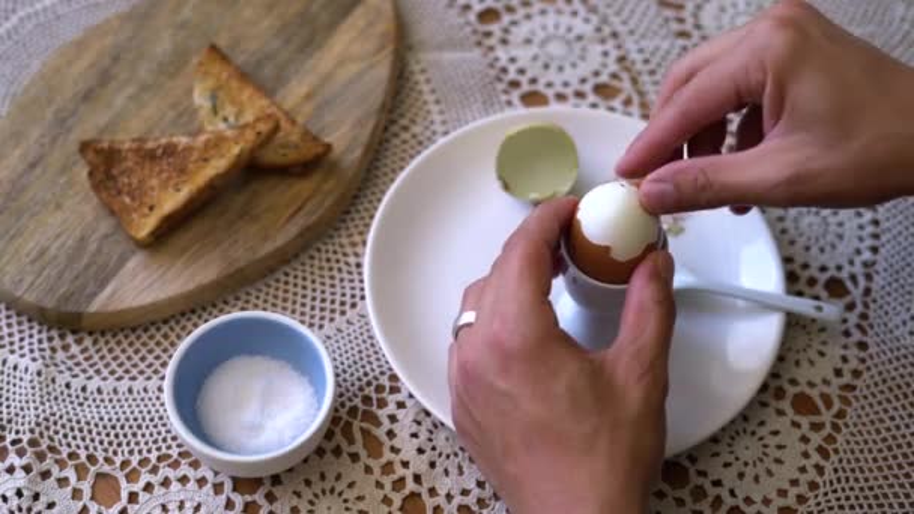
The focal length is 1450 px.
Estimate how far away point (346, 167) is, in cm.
74.6
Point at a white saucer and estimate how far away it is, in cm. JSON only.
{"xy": [477, 226], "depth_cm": 72.7}
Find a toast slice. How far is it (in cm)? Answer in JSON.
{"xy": [167, 173], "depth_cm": 73.7}
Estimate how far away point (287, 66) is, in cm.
78.2
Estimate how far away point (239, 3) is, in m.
0.80
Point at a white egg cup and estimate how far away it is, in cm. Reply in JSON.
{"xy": [591, 304], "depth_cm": 66.1}
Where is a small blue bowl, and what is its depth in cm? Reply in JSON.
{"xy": [233, 346], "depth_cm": 67.7}
